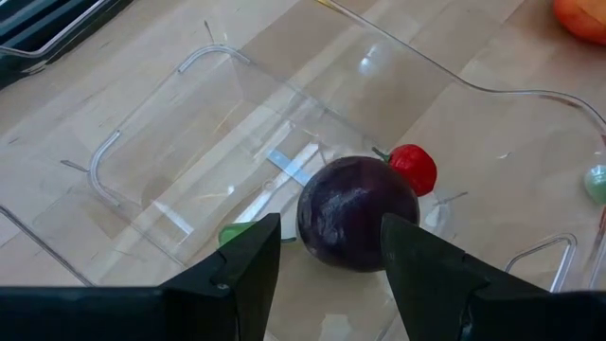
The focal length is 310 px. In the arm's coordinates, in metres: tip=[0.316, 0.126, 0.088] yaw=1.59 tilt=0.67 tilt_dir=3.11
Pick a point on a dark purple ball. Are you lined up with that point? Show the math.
Dark purple ball: pixel (358, 215)
Where the gripper would land if lowered vertically: (323, 241)
Gap right in the picture ≈ 0.016 m
Gap up in the picture ≈ 0.011 m
Picture right, in the arm's axes = (cos(yaw), sin(yaw)) = (cos(1.59), sin(1.59)) = (-0.019, 1.000)
Picture up, in the arm's axes = (-sin(yaw), cos(yaw)) = (-1.000, -0.019)
Move = gap right × picture right + gap up × picture up = 0.016 × (-0.019, 1.000) + 0.011 × (-1.000, -0.019) = (-0.011, 0.016) m
Target = tip + move = (0.316, 0.126) + (-0.011, 0.016) = (0.305, 0.142) m
Distance to move = √((-0.011)² + 0.016²) = 0.019 m
Lined up (within 0.02 m)? 0.019 < 0.02, so yes
